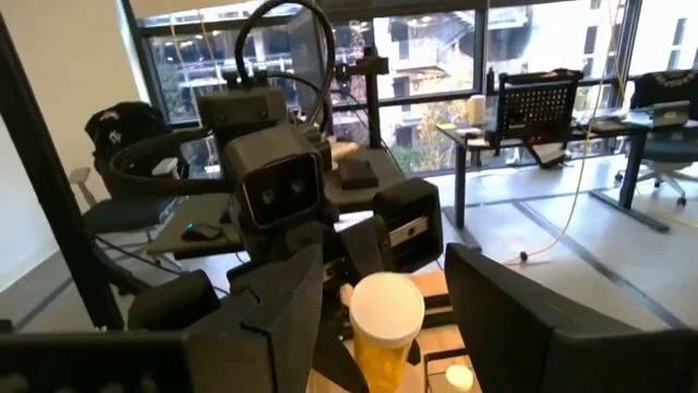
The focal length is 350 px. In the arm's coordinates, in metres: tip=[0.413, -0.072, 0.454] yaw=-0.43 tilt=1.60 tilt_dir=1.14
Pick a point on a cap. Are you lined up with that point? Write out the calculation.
Cap: at (383, 306)
Going straight down, the gripper lands at: (392, 331)
Gap right in the image ≈ -0.003 m
Gap up in the image ≈ 0.009 m
Image right, in the arm's axes = (cos(yaw), sin(yaw)) = (cos(-0.43), sin(-0.43)) = (0.909, -0.417)
Image up, in the arm's axes = (-sin(yaw), cos(yaw)) = (0.417, 0.909)
Move = gap right * image right + gap up * image up = -0.003 * (0.909, -0.417) + 0.009 * (0.417, 0.909) = (0.001, 0.009) m
New position = tip + move = (0.413, -0.072) + (0.001, 0.009) = (0.414, -0.063) m
Length of the move = sqrt(0.001^2 + 0.009^2) = 0.009 m
Lined up (within 0.02 m)? 0.009 < 0.02, so yes
